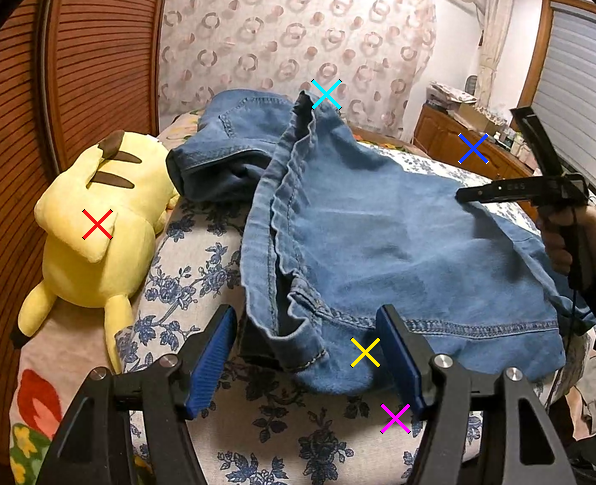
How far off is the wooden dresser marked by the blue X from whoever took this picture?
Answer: About 143.7cm
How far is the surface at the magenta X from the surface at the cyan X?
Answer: About 212.1cm
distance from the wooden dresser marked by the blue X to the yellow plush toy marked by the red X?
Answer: About 198.8cm
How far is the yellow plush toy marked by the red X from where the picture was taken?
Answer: About 29.2cm
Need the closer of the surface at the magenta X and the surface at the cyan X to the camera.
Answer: The surface at the magenta X
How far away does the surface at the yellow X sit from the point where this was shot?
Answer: About 11.0cm
